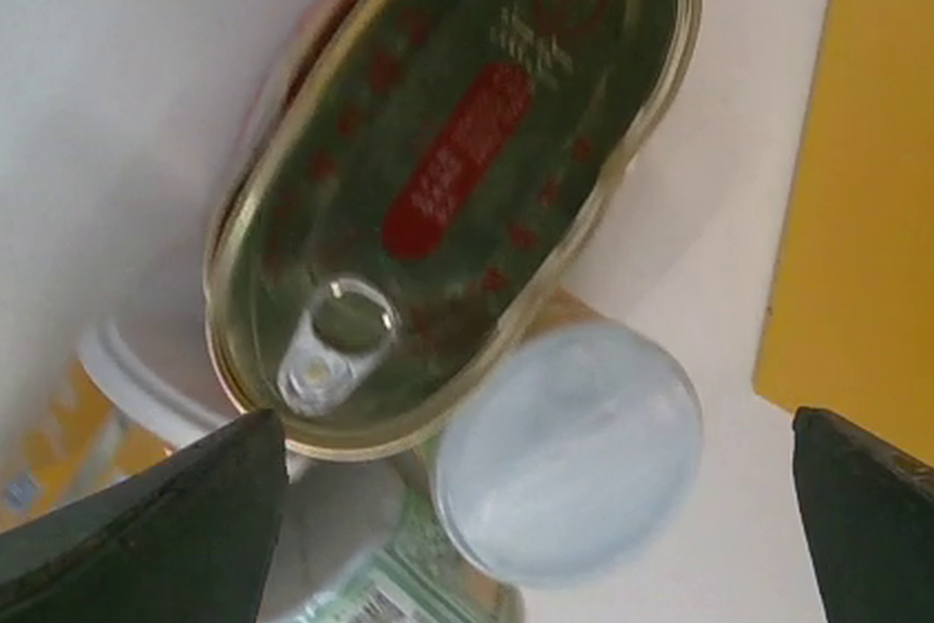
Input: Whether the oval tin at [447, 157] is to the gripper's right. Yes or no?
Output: No.
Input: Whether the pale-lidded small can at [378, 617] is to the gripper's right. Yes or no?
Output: No.
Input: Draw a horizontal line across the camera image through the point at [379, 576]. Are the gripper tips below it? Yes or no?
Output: No.
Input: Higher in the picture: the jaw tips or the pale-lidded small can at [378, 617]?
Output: The jaw tips.
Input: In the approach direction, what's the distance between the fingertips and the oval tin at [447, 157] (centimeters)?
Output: 7.2
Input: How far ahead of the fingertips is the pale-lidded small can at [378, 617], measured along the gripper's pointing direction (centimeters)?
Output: 1.0
